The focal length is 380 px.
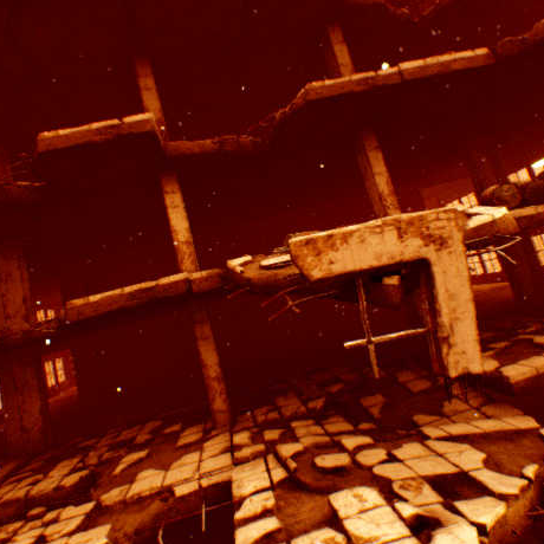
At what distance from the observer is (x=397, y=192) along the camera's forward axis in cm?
1755

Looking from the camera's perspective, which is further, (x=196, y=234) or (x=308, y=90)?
(x=196, y=234)

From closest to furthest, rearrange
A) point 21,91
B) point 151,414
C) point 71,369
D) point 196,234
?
point 21,91, point 151,414, point 196,234, point 71,369

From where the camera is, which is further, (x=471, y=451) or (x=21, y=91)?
(x=21, y=91)

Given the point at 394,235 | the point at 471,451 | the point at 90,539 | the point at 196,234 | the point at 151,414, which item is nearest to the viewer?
the point at 394,235

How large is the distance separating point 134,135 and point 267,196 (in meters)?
6.92

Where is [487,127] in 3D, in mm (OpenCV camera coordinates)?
(6725, -4570, 11667)

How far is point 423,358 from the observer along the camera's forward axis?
928cm

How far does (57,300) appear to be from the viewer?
2429 centimetres

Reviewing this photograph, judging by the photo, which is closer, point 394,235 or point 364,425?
point 394,235

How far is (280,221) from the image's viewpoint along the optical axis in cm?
1670

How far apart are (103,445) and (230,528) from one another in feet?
12.7

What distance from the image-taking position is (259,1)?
7.96 meters

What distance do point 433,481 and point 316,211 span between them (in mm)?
13148

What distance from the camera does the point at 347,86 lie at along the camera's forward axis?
715 centimetres

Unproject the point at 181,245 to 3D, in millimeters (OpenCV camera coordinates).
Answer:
(-2042, -630, 8404)

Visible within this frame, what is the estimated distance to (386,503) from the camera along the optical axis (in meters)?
4.30

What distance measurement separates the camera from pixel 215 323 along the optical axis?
16.0 meters

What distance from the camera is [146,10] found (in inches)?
287

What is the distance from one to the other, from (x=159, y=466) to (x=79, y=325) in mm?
3136

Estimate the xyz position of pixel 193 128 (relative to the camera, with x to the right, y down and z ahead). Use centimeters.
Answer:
(-279, -512, 1285)

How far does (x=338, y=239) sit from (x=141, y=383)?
13.9 m

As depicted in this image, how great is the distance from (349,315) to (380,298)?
12982 mm
